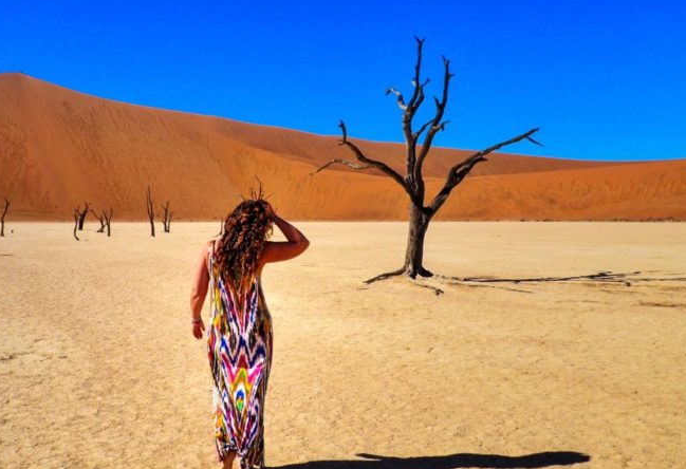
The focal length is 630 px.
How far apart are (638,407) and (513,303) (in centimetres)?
571

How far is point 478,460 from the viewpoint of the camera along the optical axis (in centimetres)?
419

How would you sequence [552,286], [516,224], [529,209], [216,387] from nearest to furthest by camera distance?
1. [216,387]
2. [552,286]
3. [516,224]
4. [529,209]

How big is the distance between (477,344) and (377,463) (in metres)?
3.90

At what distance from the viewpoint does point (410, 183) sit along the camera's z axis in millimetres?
13934

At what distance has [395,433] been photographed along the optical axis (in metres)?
4.70

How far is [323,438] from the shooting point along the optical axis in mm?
4619

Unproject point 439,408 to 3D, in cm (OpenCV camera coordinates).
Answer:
(81, 147, 530)

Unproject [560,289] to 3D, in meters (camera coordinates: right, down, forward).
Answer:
(4.39, 1.12, 12.68)

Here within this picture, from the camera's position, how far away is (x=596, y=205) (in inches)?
2636

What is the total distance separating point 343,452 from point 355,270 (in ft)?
39.0

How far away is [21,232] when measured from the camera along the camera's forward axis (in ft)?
118

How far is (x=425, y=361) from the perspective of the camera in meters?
6.93

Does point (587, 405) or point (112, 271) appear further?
point (112, 271)

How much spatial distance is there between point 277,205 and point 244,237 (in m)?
73.0

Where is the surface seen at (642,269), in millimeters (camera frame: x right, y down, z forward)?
(7882, 934, 16568)

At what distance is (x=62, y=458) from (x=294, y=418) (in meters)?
1.72

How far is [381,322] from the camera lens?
9.28 metres

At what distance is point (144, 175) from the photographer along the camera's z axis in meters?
75.7

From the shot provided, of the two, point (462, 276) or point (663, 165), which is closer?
point (462, 276)

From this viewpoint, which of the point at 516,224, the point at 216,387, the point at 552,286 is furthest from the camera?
the point at 516,224

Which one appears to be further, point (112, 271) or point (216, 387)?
point (112, 271)

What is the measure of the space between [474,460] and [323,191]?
245 ft
